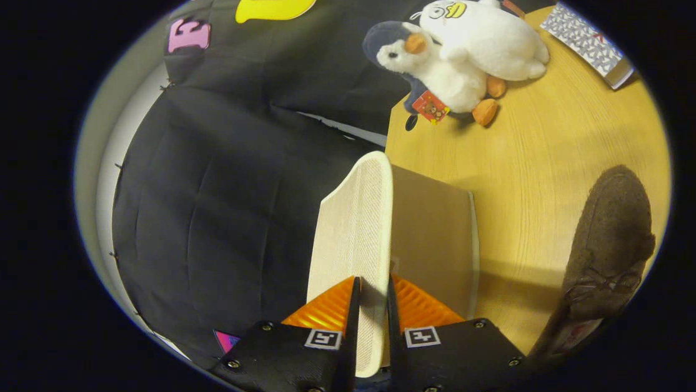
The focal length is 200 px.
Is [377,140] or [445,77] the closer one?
[445,77]

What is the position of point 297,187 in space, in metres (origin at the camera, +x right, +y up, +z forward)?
(-0.220, 0.040, 0.876)

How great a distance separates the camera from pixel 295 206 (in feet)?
2.841

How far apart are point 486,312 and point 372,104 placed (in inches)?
32.37

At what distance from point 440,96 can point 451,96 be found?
18mm

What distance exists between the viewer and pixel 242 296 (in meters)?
0.736

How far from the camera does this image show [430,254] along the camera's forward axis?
0.190 meters

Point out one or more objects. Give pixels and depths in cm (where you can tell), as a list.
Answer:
- patterned flat box (586, 44)
- plush penguin (433, 69): 21.4 cm
- wooden table (542, 154): 15.4 cm
- white plush duck (492, 38)
- shoe (611, 234)

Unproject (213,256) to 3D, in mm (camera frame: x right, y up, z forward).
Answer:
(-613, -303, 738)

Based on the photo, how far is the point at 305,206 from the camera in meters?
0.874

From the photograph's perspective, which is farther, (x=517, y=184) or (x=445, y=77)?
(x=445, y=77)

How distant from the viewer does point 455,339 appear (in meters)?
0.054

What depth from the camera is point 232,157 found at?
32.48 inches

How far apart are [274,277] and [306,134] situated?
75.5 cm

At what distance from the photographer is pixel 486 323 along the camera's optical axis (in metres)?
0.057

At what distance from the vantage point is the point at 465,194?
0.251 m

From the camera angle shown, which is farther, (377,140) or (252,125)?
(377,140)

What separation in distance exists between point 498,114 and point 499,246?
22.5 cm
